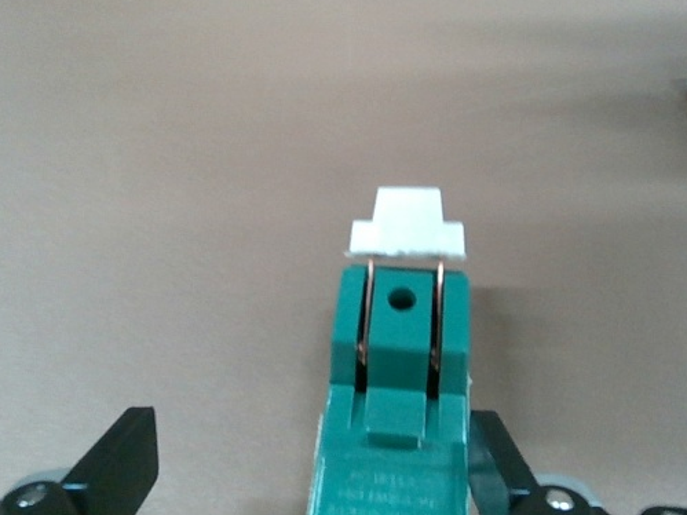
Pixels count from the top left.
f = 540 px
Camera distance of the spot at pixel (x=335, y=423)? Reply in plain English.
Approximately 6.4 in.
Could you estimate how far the switch @ (x=397, y=453) is from the camera? Reply in plain English.
About 6.1 in.
What's the camera's distance to the spot at pixel (x=563, y=455)? Reply in plain English.
I'd say 7.2 in.
